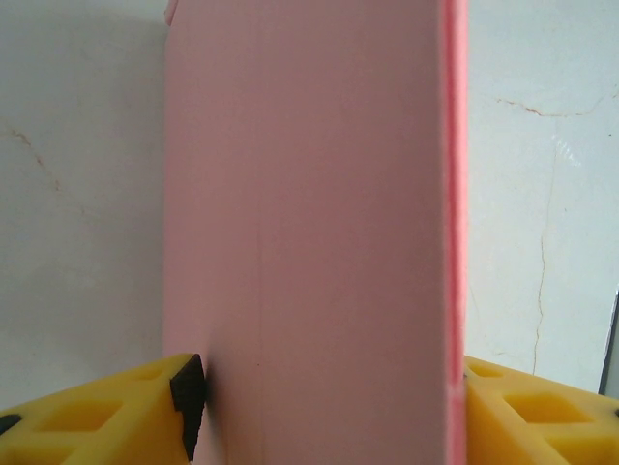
Report the depth difference of the spot at pixel (590, 320) with respect to the spot at pixel (73, 397). Report lengths in meters.

Approximately 0.183 metres

Report the depth difference of the spot at pixel (579, 317) with respect to the spot at pixel (514, 416). Report lengths in meters.

Approximately 0.187 metres

Camera distance of the spot at pixel (260, 441) in meters?

Approximately 0.072 metres

Say the depth of the spot at pixel (84, 426). Report lengths in meters.

Approximately 0.069 metres

From where this photo was taken, how far away is the spot at pixel (593, 286) in meters?

Approximately 0.254 metres

Kindly provide the distance between the spot at pixel (579, 317) and the spot at pixel (514, 416). Report lengths in meters.

Approximately 0.238 metres

